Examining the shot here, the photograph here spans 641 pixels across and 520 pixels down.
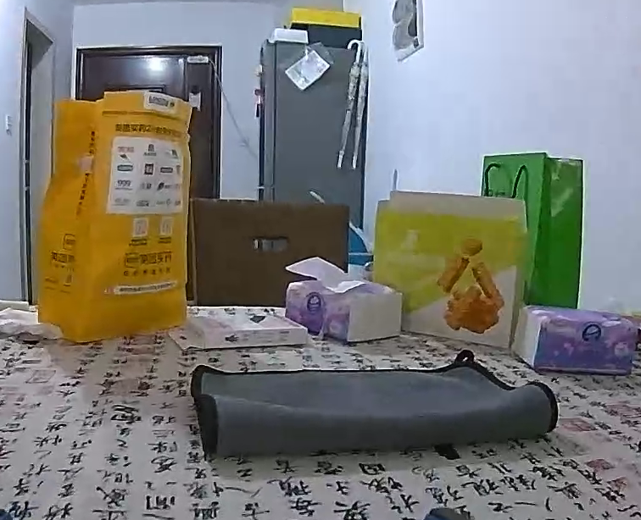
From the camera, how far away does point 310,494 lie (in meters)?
0.38

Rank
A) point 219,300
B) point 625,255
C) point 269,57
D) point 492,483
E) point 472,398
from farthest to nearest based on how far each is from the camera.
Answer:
1. point 269,57
2. point 219,300
3. point 625,255
4. point 472,398
5. point 492,483

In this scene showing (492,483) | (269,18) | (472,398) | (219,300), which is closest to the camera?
(492,483)

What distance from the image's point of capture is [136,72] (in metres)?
4.88

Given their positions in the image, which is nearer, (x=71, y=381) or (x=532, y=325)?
(x=71, y=381)

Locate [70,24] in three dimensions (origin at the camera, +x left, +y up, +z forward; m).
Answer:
(1.943, 2.004, 4.667)

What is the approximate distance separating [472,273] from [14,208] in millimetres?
3240

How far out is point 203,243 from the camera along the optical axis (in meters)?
1.54

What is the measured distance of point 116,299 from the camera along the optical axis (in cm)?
74.4

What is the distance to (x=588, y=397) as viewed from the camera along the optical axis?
0.62m

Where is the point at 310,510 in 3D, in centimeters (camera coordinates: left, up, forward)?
(0.3, -14.7, 35.6)

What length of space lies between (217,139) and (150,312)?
442.7cm

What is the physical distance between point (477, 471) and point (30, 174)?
4049 mm

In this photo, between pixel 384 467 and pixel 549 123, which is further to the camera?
pixel 549 123

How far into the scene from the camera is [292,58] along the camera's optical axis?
3427 millimetres

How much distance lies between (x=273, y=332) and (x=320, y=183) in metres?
2.83

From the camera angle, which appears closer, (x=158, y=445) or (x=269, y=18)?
(x=158, y=445)

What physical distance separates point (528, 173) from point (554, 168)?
39mm

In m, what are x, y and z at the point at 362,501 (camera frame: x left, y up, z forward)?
(-0.029, -0.147, 0.371)

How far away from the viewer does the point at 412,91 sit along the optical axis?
8.926ft

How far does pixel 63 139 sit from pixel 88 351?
0.27 m

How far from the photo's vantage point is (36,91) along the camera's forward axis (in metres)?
4.09

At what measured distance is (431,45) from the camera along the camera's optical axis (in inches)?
96.36
